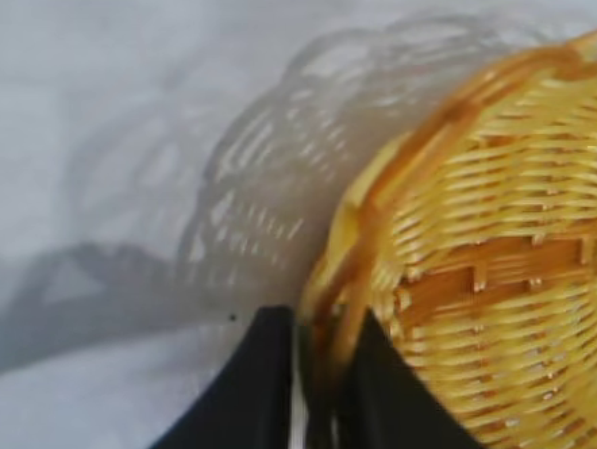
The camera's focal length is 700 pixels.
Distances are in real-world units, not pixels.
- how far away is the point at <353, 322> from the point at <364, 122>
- approx 2.4 inches
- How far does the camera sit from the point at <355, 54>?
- Approximately 6.0 inches.
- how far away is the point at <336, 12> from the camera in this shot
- Depth: 5.8 inches.
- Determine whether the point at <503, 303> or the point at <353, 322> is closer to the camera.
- Should be the point at <353, 322>.
